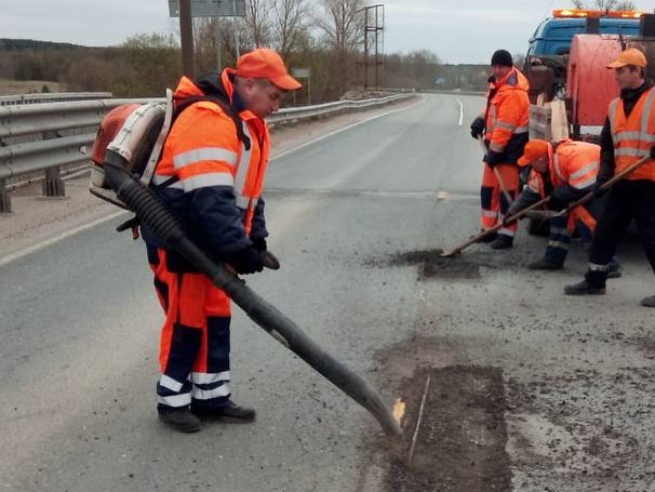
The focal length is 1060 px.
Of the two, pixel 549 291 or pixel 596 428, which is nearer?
pixel 596 428

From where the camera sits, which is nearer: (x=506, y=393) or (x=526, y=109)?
(x=506, y=393)

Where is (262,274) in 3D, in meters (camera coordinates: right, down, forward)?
(-0.49, 0.22, 8.35)

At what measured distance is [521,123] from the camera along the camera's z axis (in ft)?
31.2

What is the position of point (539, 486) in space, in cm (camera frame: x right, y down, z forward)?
(86, 97, 418)

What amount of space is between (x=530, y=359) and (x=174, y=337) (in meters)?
2.14

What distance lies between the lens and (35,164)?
1196 cm

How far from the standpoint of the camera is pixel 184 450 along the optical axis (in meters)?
4.68

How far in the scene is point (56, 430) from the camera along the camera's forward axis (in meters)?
4.91

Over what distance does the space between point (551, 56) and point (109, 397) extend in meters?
8.70

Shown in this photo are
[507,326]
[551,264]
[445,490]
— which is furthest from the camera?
[551,264]

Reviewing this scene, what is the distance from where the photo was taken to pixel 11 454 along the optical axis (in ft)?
15.2

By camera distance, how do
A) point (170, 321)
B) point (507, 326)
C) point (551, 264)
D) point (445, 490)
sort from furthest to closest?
point (551, 264) > point (507, 326) > point (170, 321) > point (445, 490)

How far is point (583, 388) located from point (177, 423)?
209 cm

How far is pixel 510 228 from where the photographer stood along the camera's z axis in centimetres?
999

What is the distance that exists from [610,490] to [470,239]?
532 cm

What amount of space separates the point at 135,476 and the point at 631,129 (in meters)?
4.64

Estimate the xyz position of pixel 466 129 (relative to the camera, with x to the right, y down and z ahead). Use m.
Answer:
(4.17, -3.48, 31.95)

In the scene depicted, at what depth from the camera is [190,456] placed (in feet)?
15.1

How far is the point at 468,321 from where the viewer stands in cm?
689

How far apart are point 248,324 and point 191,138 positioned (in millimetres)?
2510

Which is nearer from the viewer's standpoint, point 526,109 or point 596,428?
point 596,428

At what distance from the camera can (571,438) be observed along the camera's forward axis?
4719mm
